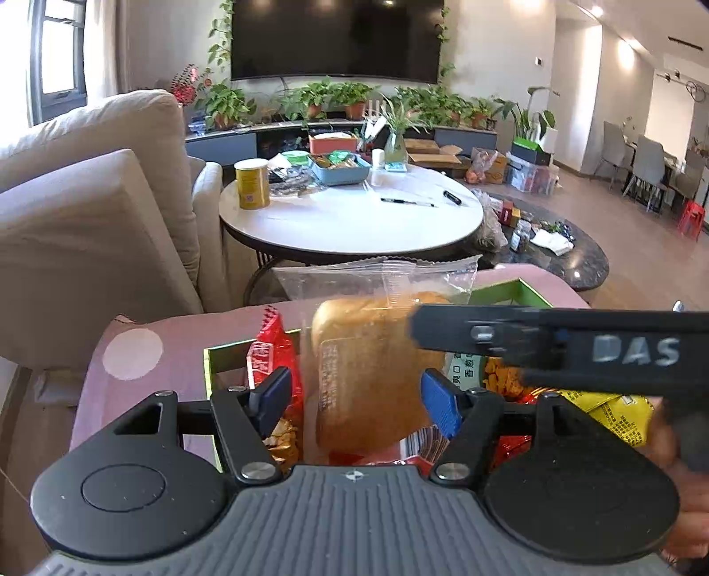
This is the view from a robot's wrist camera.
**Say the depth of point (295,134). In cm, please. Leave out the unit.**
200.3

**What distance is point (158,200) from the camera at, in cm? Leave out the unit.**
39.6

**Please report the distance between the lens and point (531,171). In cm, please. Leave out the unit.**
225.1

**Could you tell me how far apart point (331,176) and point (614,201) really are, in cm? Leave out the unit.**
373.2

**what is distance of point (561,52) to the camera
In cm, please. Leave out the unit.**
238.9

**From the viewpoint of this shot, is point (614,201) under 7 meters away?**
Yes.

